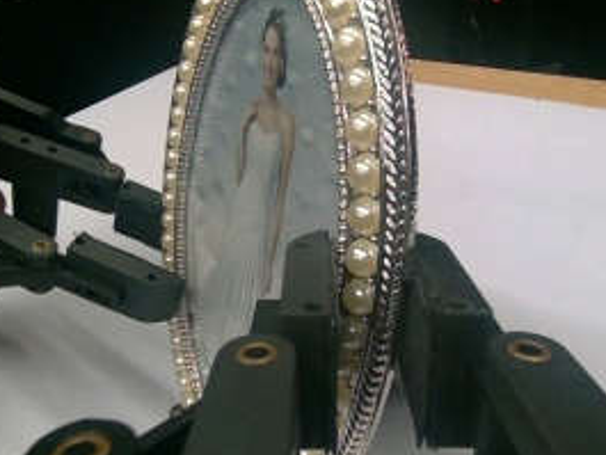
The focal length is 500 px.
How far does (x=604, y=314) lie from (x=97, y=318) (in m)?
0.243

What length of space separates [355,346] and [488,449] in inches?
1.09

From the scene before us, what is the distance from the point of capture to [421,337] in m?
0.078

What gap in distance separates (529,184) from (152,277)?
225mm

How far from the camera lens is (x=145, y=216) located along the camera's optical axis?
0.689 feet

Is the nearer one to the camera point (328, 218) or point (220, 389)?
point (220, 389)

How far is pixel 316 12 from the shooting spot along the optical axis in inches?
3.63

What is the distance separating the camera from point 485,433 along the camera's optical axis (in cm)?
7.0

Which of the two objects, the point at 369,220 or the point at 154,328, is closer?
the point at 369,220

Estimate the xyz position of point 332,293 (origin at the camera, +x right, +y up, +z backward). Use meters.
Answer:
(0.005, -0.011, -0.081)

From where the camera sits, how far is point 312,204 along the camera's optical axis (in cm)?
11.3

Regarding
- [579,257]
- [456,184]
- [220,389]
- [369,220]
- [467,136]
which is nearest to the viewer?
[220,389]

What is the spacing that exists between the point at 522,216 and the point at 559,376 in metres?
0.228

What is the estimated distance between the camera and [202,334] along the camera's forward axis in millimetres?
188

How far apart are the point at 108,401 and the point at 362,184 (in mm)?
180

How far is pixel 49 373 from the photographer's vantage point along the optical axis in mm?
234

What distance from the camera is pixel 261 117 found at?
0.458 feet

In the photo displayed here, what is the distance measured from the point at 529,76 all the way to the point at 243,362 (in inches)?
17.23

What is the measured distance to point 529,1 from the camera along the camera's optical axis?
4.720 ft

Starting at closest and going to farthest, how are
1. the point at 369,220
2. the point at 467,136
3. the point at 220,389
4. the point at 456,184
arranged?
the point at 220,389, the point at 369,220, the point at 456,184, the point at 467,136

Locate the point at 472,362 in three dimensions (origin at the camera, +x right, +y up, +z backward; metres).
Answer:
(0.026, -0.020, -0.074)

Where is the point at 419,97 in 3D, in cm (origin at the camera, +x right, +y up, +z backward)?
(9.7, 10.8, -41.0)

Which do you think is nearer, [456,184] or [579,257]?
[579,257]
